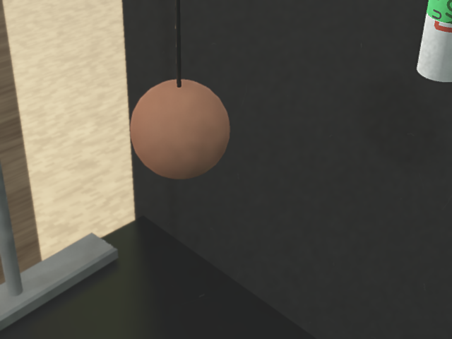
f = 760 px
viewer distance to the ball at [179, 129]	30.6cm.
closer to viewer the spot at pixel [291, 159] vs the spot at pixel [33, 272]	The spot at pixel [291, 159].
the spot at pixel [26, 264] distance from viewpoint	86.5cm.
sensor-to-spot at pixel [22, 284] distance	53.4cm.
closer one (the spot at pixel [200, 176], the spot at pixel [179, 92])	The spot at pixel [179, 92].
